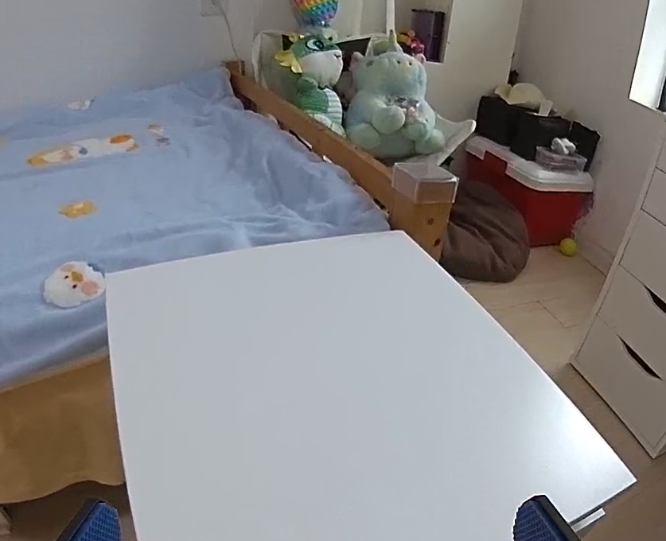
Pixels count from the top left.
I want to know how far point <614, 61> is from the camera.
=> 143.9 cm
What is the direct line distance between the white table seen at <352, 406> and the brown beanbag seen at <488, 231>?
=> 130.3 cm
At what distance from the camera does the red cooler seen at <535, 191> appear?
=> 154.5 cm
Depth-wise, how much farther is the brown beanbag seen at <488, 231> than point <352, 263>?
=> 101.7 cm
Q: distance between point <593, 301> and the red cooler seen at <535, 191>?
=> 41.0 cm
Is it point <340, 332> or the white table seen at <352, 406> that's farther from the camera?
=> point <340, 332>
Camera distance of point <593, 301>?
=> 146.1 cm
